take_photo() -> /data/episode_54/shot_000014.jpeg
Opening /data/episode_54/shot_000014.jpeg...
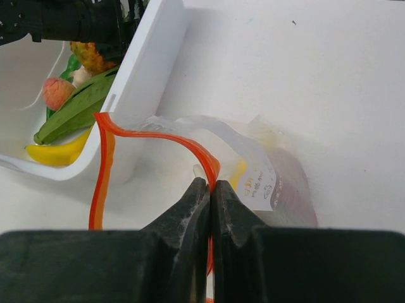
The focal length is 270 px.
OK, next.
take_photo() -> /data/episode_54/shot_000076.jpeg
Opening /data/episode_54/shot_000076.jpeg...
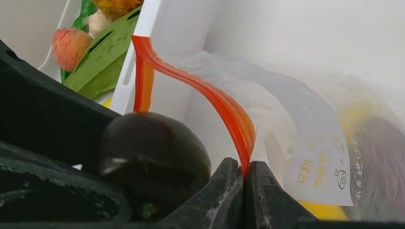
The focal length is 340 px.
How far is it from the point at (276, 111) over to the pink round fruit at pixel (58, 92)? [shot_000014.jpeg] 41.0 cm
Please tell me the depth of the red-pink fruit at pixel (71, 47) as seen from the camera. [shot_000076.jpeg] 53.3 cm
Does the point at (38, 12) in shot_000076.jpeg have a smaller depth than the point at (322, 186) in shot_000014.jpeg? no
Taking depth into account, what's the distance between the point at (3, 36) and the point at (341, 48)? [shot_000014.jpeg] 48.0 cm
